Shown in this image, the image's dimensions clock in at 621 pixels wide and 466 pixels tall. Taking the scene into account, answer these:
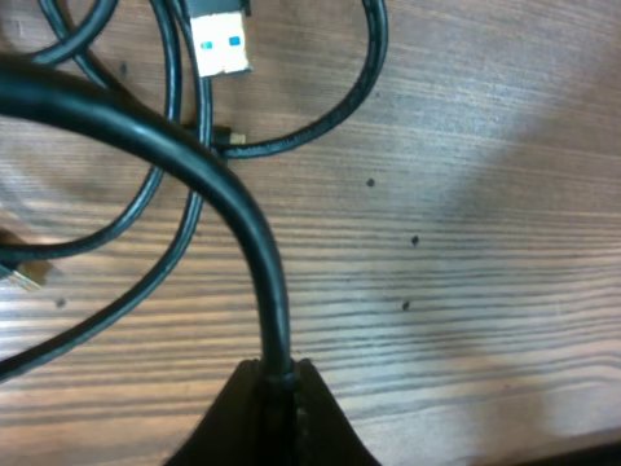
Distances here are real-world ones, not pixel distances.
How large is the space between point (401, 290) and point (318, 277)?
2.10 inches

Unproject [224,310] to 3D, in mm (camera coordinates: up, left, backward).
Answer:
(-38, 42, -203)

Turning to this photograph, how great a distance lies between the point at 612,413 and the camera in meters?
0.388

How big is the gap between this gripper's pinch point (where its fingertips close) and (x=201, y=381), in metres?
0.138

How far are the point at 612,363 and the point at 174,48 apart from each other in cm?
39.4

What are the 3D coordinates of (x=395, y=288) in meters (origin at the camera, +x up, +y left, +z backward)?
(-0.030, -0.046, -0.236)

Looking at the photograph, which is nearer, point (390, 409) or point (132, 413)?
point (132, 413)

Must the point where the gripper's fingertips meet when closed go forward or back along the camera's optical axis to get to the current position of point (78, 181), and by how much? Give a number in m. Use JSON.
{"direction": "forward", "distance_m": 0.062}

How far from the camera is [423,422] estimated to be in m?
0.298

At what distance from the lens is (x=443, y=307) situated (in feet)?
0.841

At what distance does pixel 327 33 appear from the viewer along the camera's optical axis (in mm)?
169

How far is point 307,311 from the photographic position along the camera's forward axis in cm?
22.1

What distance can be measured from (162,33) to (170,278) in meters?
0.102

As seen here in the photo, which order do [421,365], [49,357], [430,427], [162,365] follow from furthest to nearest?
[430,427], [421,365], [162,365], [49,357]

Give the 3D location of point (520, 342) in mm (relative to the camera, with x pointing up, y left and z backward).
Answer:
(-75, -144, -297)

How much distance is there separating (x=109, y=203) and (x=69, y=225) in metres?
0.018

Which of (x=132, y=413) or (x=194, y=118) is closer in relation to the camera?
(x=194, y=118)

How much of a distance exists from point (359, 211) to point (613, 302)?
231 mm

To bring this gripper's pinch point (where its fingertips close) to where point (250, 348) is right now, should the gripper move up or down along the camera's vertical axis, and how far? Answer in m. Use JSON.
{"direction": "down", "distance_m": 0.027}

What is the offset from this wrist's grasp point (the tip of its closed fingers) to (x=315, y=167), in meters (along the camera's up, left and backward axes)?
(0.063, -0.010, -0.096)

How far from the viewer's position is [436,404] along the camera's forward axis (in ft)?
0.966

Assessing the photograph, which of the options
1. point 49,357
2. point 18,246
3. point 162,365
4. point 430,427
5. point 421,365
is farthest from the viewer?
point 430,427

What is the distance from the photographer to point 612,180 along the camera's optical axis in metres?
0.263

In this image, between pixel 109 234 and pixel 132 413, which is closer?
pixel 109 234

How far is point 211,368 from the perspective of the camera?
0.215 m

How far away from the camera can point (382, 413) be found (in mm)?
278

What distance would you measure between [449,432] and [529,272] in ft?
0.440
